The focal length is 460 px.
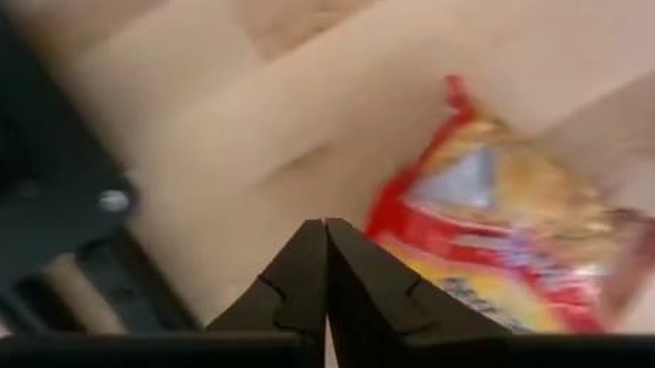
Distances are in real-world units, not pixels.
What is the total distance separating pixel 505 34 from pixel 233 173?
0.439ft

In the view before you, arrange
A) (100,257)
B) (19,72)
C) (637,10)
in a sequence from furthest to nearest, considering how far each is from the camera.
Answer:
(637,10), (100,257), (19,72)

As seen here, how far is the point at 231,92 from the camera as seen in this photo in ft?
0.644

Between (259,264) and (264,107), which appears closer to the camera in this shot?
(264,107)

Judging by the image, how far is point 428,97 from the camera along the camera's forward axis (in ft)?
0.683

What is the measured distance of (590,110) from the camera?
0.721ft

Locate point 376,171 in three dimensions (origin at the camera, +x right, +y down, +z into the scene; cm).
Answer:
(2.2, -0.6, 21.8)

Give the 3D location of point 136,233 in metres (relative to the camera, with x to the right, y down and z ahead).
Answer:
(-0.091, 0.023, 0.214)

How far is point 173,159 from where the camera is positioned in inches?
8.03

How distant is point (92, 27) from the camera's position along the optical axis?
7.05 inches

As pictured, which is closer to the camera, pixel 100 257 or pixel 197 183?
pixel 100 257

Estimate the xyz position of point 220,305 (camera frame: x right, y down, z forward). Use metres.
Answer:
(-0.055, 0.062, 0.234)

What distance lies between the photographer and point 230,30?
187 mm

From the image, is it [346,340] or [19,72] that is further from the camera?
[19,72]

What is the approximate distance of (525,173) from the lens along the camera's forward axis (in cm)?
18.8

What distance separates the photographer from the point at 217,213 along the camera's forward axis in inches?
8.50

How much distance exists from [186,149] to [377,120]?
0.285 feet

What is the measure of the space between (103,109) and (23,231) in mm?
60

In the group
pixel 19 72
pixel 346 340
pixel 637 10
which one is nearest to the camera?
pixel 346 340

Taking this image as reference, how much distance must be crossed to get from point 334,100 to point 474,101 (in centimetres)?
6.3

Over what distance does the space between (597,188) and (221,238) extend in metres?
0.184

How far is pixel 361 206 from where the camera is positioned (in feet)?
0.734

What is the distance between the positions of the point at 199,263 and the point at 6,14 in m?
0.134
